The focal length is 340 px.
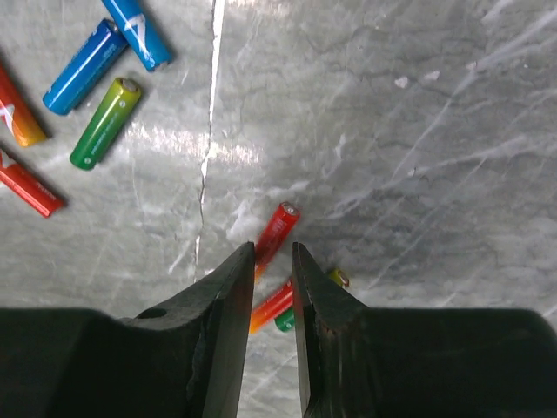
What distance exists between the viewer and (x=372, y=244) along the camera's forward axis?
0.508ft

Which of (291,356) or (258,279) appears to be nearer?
(258,279)

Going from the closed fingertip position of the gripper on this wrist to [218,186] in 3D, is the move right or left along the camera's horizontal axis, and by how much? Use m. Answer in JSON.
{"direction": "left", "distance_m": 0.024}

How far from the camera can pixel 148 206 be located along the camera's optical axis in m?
0.159

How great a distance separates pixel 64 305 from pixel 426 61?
22.0 cm

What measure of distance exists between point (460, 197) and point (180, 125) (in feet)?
0.391

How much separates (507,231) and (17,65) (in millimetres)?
214

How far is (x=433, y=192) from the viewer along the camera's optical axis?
14.1 centimetres

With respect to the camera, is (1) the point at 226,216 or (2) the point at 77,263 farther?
(2) the point at 77,263

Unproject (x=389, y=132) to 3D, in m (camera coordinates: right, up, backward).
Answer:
(0.041, 0.029, -0.132)

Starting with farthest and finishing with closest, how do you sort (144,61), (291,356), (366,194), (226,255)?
(291,356)
(226,255)
(366,194)
(144,61)

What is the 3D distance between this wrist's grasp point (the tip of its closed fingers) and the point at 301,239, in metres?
0.016

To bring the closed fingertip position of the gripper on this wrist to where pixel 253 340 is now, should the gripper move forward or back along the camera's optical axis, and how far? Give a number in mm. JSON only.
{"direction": "forward", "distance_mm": 40}

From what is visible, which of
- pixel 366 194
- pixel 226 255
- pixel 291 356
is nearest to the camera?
pixel 366 194

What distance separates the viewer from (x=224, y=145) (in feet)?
0.466

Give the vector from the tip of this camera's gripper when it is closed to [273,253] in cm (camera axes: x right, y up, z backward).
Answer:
(0.0, -0.3, -0.8)

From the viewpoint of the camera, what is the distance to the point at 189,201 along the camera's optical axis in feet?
0.510

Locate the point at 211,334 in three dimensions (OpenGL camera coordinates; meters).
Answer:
(-0.017, -0.029, -0.078)

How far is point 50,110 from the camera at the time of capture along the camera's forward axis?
0.133m

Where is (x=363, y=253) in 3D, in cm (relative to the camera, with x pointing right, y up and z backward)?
(3.6, -2.2, -15.7)

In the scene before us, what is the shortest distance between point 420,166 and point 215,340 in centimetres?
10.2

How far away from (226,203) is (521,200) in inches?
4.87

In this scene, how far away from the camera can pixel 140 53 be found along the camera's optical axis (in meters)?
0.121

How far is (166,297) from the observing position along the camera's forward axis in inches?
7.19

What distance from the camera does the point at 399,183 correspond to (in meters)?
0.141

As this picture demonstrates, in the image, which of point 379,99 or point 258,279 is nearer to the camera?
point 379,99

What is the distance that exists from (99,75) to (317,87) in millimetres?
84
